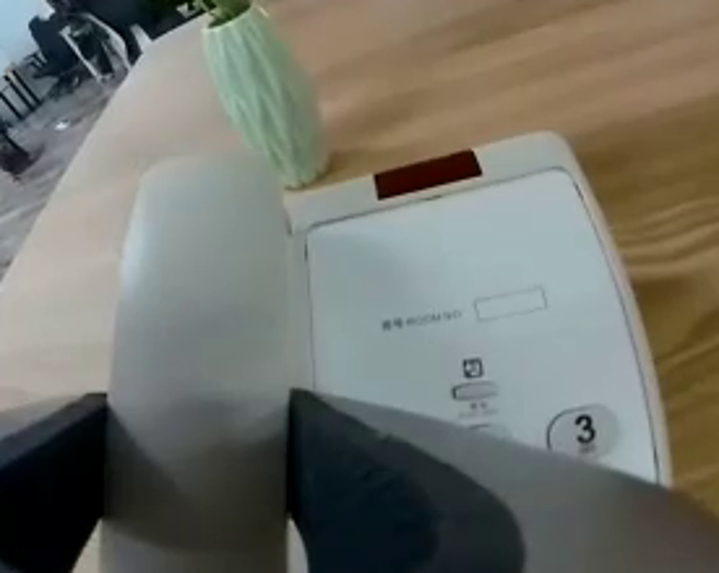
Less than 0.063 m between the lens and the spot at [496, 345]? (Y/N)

N.

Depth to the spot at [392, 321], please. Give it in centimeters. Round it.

13 cm.

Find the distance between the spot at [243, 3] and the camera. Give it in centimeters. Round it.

17 cm.

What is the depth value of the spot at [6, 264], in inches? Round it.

68 in.

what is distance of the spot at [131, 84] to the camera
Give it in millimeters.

555 mm.

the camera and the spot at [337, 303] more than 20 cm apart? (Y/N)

N.

